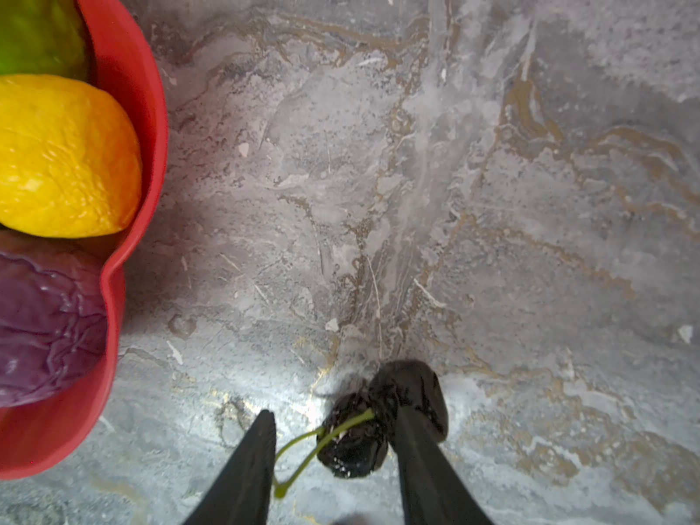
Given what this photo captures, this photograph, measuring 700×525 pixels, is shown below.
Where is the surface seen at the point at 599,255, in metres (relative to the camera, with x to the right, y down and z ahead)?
(0.101, -0.003, 0.126)

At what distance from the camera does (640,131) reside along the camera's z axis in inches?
4.80

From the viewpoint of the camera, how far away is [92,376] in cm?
10.5

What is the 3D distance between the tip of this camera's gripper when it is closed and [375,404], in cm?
3.0

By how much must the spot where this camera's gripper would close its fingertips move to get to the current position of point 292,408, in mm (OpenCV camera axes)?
(-21, 16, 44)

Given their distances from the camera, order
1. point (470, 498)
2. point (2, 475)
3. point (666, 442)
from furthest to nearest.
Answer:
point (666, 442) → point (2, 475) → point (470, 498)

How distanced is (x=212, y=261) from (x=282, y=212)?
0.133ft

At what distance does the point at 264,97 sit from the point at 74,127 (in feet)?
0.235

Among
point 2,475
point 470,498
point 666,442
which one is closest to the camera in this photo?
point 470,498

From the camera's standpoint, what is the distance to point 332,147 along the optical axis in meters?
0.130

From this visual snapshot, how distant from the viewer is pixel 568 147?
0.406ft

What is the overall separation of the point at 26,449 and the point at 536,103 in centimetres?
22.5

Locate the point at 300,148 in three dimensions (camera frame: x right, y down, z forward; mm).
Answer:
(-23, -48, 131)

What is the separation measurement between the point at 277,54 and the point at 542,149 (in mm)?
120

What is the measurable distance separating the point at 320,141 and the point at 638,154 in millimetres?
128

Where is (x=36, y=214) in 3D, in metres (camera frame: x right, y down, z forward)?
(-0.097, -0.014, 0.084)

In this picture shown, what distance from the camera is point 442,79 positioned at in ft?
0.410

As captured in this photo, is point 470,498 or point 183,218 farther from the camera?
point 183,218

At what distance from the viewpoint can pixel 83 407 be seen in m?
0.094

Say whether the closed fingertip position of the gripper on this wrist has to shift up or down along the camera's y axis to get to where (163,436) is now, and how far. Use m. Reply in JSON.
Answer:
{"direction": "down", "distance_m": 0.034}

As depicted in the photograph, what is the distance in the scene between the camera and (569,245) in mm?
126

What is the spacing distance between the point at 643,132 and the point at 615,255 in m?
0.046

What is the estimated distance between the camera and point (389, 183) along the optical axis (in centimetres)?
12.9

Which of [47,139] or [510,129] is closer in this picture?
[47,139]

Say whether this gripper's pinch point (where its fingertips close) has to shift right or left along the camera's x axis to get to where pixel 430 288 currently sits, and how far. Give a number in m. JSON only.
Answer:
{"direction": "right", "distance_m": 0.041}

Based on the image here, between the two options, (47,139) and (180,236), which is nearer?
(47,139)

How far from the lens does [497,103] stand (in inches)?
4.89
